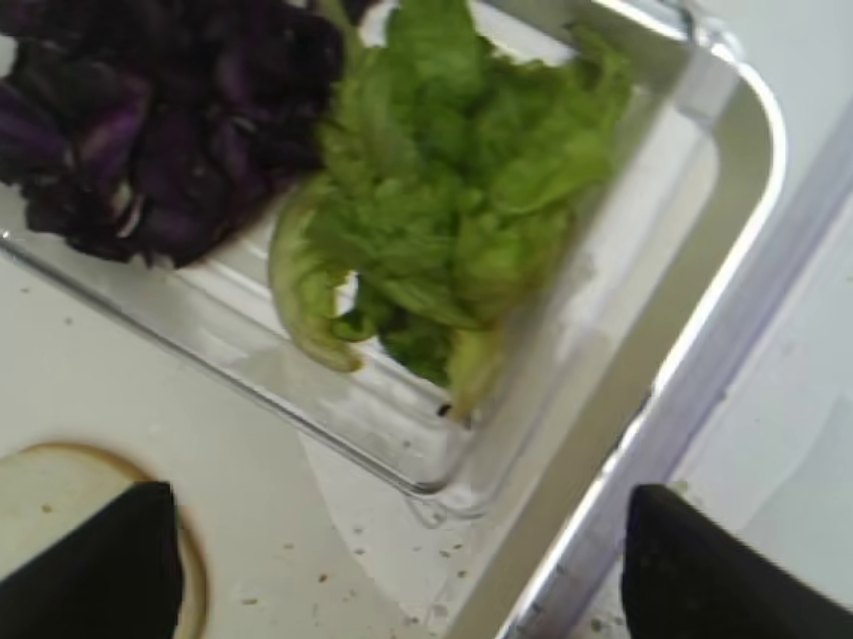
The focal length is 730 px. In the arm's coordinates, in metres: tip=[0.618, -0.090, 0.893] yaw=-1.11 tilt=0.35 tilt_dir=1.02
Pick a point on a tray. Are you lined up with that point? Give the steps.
Tray: at (209, 314)
Where the gripper would land: (468, 412)
Offset right in the picture ≈ -0.086 m
Offset up in the picture ≈ 0.030 m
Picture right, in the arm's axes = (cos(yaw), sin(yaw)) = (cos(-1.11), sin(-1.11)) = (0.445, -0.896)
Picture up, in the arm's axes = (-sin(yaw), cos(yaw)) = (0.896, 0.445)
Move = offset right × picture right + offset up × picture up = -0.086 × (0.445, -0.896) + 0.030 × (0.896, 0.445) = (-0.011, 0.090) m
Goal = tip + move = (0.618, -0.090) + (-0.011, 0.090) = (0.607, 0.000) m
Distance to move = √((-0.011)² + 0.090²) = 0.091 m
Lined up (within 0.02 m)? 0.091 ≥ 0.02, so no
